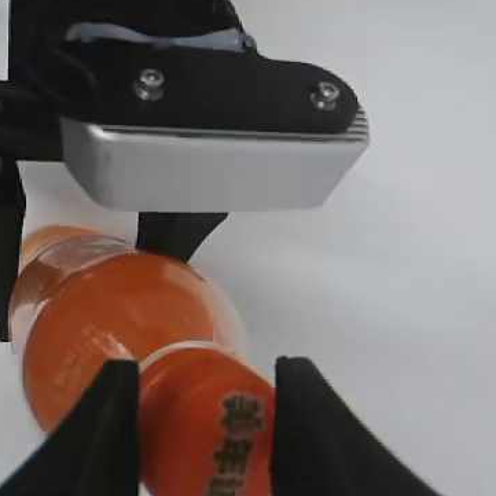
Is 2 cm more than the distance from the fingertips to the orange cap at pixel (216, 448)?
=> Yep
